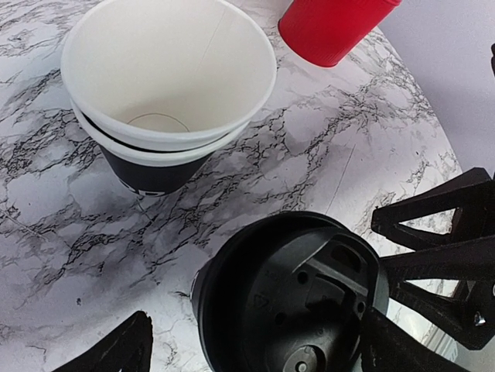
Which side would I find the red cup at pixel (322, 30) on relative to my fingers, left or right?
right
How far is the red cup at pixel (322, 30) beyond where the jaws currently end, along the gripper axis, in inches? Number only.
10.4
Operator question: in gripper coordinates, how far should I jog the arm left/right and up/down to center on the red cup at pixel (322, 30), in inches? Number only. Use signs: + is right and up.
(3.3, 6.0)
